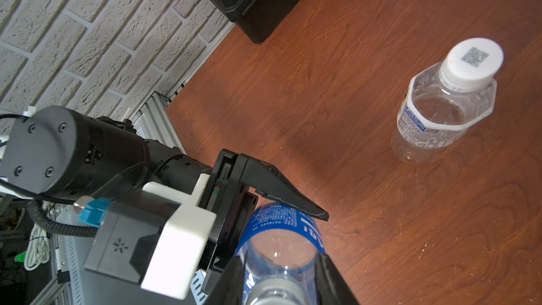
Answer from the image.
How far does the hand need to go straight ahead to be even with the white-labelled bottle @ (441,110) in centimeters? Just the number. Answer: 10.5
left or right to line up w/ the white-labelled bottle @ (441,110)? Answer: right
Up-down offset from the TCP line to the white-labelled bottle @ (441,110), per the wrist camera in centimeters? Answer: 4.0 up
